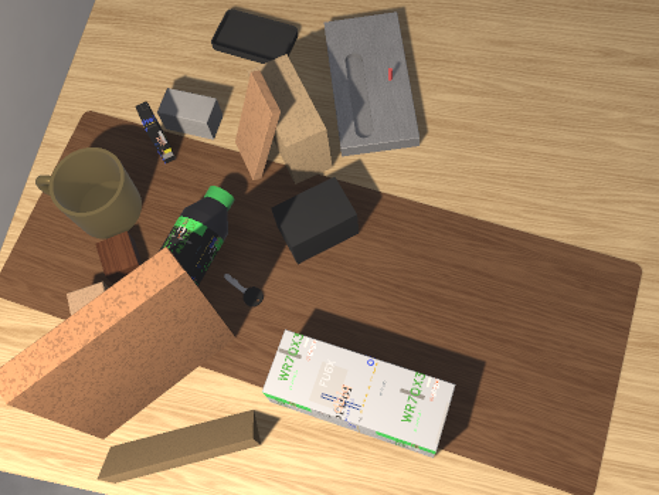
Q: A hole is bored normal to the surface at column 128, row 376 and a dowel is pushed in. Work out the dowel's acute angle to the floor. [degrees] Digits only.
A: 0
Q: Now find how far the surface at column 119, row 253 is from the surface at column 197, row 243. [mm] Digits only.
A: 94
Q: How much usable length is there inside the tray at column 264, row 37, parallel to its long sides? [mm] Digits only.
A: 91
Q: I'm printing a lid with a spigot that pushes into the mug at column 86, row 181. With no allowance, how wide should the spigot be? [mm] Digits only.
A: 71
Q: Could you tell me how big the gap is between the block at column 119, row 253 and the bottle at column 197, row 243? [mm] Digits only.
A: 17
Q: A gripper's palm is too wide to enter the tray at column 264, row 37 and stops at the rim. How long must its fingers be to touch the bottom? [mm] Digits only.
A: 8
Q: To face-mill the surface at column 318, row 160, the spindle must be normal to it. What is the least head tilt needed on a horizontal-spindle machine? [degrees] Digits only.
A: 0
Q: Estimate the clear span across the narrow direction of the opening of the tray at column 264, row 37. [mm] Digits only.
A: 53
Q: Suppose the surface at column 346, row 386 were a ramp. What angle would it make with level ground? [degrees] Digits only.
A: 0
